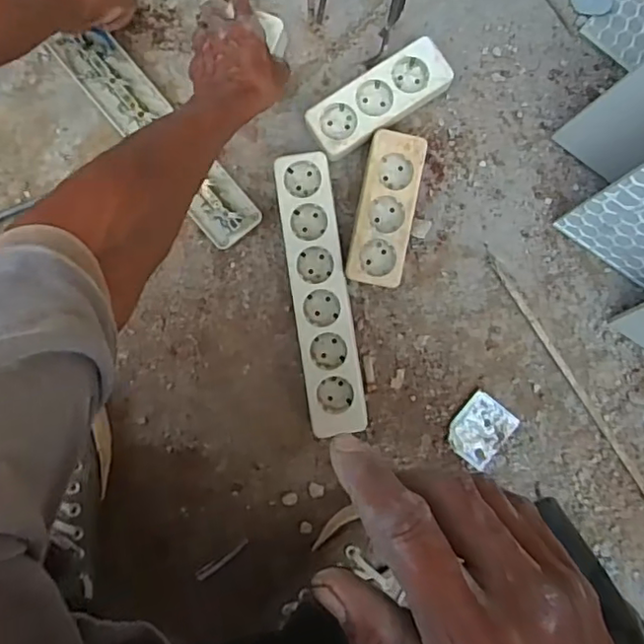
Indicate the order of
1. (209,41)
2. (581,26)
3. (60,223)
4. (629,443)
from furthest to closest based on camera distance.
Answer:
1. (629,443)
2. (581,26)
3. (209,41)
4. (60,223)

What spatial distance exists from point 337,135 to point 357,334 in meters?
0.213

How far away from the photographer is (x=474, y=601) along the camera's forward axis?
0.200 metres

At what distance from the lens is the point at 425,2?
589mm

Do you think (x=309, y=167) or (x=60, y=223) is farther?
(x=309, y=167)

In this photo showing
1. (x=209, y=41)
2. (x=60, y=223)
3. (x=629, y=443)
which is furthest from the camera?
(x=629, y=443)

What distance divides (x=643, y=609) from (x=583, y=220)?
1.439 feet

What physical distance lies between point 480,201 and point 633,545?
0.414 metres

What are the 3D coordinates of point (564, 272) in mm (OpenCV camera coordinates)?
(269, -55, 621)

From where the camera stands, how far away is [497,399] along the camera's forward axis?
0.645 metres

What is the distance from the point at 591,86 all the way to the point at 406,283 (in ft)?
0.998

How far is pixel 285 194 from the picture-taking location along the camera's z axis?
0.595 m

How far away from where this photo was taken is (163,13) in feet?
1.979

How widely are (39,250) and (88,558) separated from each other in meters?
0.423

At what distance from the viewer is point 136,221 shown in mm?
340

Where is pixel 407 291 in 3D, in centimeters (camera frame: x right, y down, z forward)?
(9.5, -3.6, 63.0)

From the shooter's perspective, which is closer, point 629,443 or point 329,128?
point 329,128

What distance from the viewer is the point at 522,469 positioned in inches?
25.78

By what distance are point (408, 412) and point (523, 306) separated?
16.9cm

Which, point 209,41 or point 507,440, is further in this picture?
point 507,440

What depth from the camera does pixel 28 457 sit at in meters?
0.227

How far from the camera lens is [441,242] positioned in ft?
2.031

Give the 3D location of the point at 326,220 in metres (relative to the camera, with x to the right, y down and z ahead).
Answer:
(0.007, -0.107, 0.598)
